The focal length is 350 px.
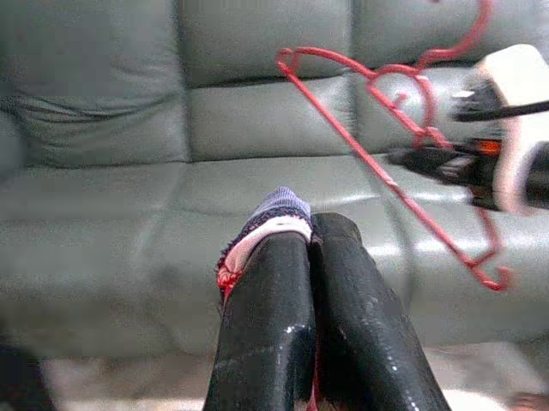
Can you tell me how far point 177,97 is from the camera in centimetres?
104.8

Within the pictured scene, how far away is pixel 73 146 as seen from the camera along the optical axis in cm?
98.3

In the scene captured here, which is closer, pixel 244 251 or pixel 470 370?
pixel 244 251

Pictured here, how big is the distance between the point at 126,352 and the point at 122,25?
2.795ft

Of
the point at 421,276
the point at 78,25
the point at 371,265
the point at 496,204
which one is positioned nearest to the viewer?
the point at 371,265

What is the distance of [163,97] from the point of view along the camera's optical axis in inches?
40.43

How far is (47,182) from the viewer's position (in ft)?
2.939

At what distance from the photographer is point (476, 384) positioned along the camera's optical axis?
0.867 metres

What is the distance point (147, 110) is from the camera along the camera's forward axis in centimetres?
100.9

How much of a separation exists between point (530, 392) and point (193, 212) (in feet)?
3.065

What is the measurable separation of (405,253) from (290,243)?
2.309 feet

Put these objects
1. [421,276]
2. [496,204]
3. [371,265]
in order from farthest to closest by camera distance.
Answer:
[421,276] > [496,204] > [371,265]

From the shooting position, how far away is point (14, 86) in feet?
3.086

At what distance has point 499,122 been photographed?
0.223 metres

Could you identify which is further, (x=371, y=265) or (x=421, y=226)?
(x=421, y=226)

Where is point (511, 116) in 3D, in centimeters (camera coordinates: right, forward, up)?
(14.3, 21.1, 5.5)

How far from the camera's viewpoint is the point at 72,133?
97.5cm

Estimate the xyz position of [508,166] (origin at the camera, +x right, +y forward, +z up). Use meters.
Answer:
(0.149, 0.223, 0.025)

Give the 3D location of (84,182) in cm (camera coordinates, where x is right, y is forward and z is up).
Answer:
(-50.0, 89.6, 5.9)

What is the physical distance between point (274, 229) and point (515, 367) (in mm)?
1105

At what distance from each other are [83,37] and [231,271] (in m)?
1.069

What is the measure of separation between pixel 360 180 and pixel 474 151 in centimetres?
68.4

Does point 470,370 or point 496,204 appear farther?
point 470,370
